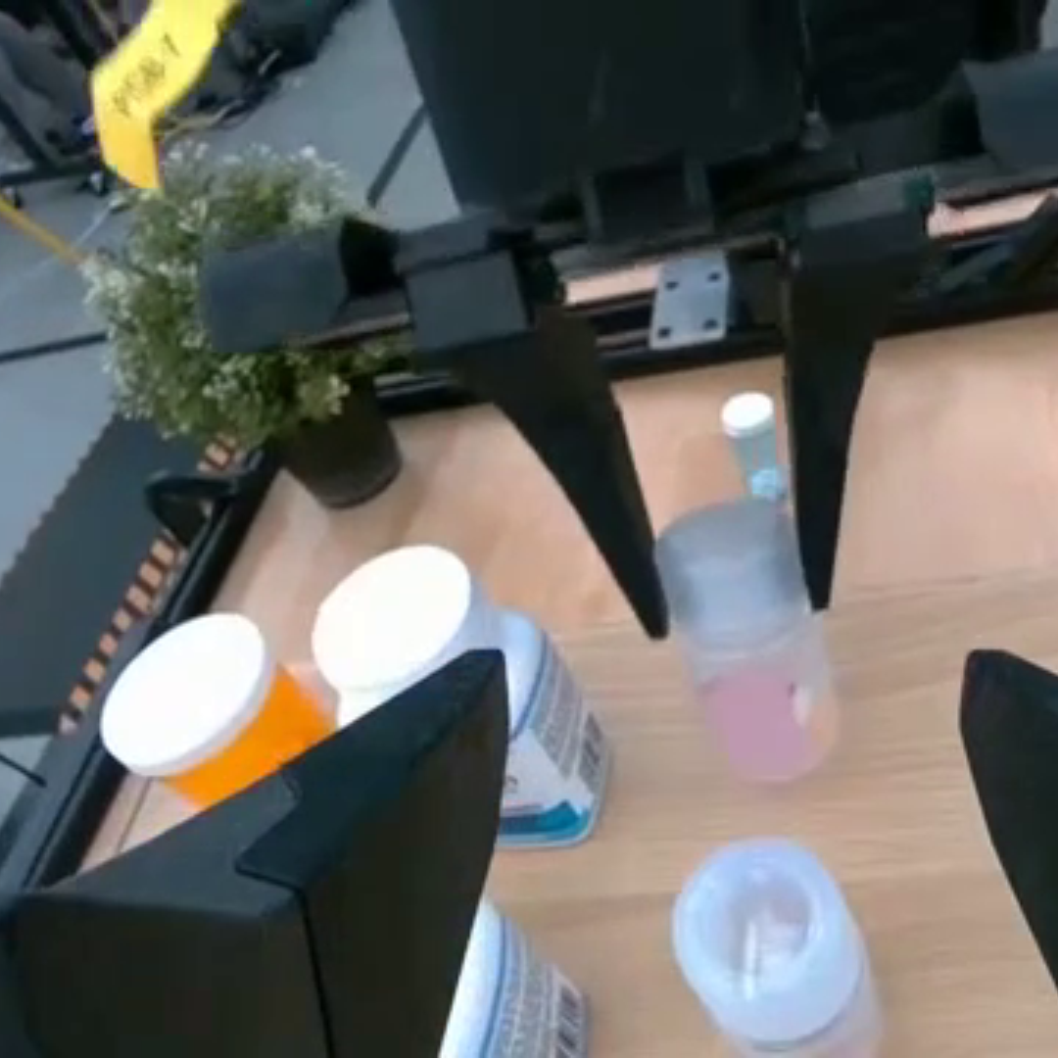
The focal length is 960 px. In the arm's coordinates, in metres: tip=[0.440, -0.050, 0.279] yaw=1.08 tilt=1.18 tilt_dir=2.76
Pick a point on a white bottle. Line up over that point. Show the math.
White bottle: pixel (768, 941)
Where the gripper would land: (819, 981)
Offset right in the picture ≈ -0.007 m
Offset up in the picture ≈ 0.004 m
Picture right, in the arm's axes = (cos(yaw), sin(yaw)) = (cos(1.08), sin(1.08)) = (0.471, 0.882)
Picture up, in the arm's axes = (-sin(yaw), cos(yaw)) = (-0.882, 0.471)
Move = offset right · picture right + offset up · picture up = -0.007 · (0.471, 0.882) + 0.004 · (-0.882, 0.471) = (-0.007, -0.004) m
New position = tip + move = (0.440, -0.050) + (-0.007, -0.004) = (0.433, -0.054) m
Length of the move = √((-0.007)² + (-0.004)²) = 0.008 m
Lined up already (within 0.02 m)? 0.008 < 0.02, so yes
